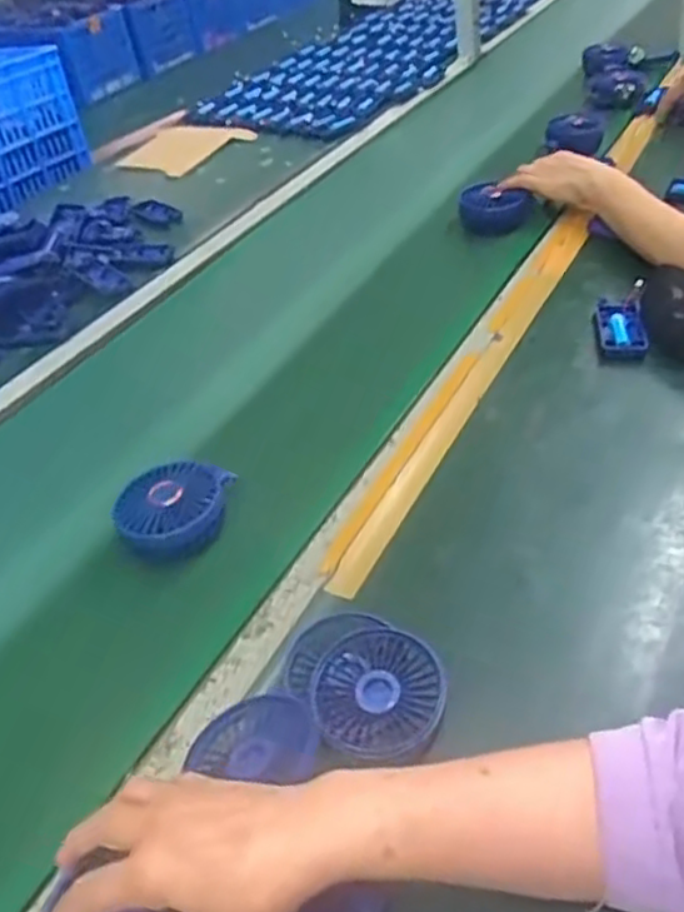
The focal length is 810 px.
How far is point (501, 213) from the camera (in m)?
1.06
